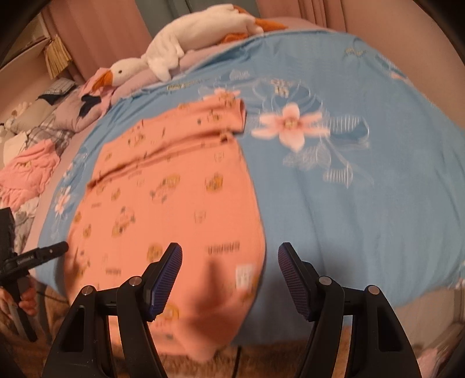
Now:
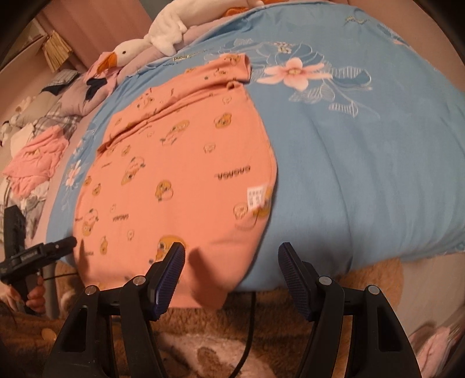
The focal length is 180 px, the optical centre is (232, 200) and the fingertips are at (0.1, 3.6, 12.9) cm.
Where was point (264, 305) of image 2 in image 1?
[249, 356]
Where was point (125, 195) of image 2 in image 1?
[116, 249]
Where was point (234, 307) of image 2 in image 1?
[222, 356]
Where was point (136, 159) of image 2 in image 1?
[126, 210]
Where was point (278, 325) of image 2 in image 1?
[261, 372]
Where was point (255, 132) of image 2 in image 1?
[246, 203]
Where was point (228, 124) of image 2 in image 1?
[219, 189]
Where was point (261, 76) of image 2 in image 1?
[256, 126]
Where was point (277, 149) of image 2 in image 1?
[266, 225]
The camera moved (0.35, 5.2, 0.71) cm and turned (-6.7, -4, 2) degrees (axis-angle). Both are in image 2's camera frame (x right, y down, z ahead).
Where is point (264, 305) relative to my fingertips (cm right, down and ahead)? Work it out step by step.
In image 1: (249, 356)
Lens distortion: too large to triangulate
Estimated depth ≈ 14.9 cm
Right of the camera ≈ 3.1 cm
Down from the camera ≈ 10.1 cm
Offset = (right, down, depth) - fingertips = (3.1, 10.1, 14.9) - (0.1, 3.6, 12.9) = (3.0, 6.5, 2.0) cm
Between the fingers? no
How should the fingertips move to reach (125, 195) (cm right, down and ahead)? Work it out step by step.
In image 1: (116, 249)
Lens distortion: too large to triangulate
Estimated depth ≈ 20.8 cm
Right of the camera ≈ -14.1 cm
Down from the camera ≈ -0.6 cm
Offset = (right, down, depth) - fingertips = (-14.1, -0.6, 20.8) - (0.1, 3.6, 12.9) = (-14.2, -4.2, 7.9) cm
Between the fingers? no
